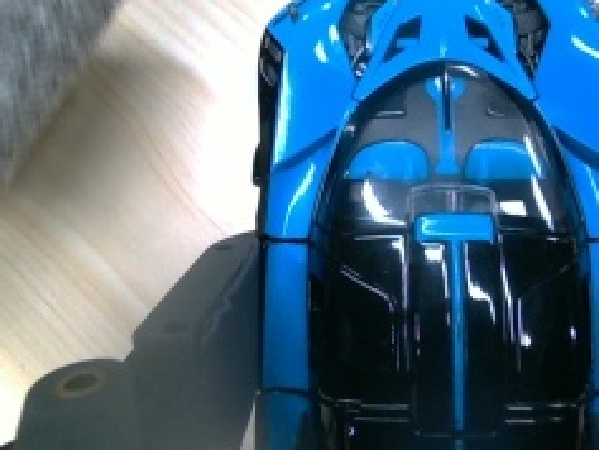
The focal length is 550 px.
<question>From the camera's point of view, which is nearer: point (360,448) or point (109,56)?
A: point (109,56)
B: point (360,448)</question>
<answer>B</answer>
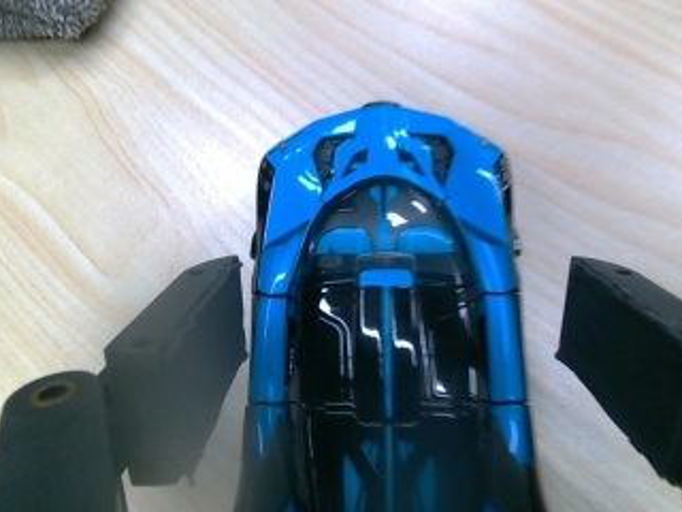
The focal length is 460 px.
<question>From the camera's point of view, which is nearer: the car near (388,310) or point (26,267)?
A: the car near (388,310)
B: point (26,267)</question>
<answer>A</answer>
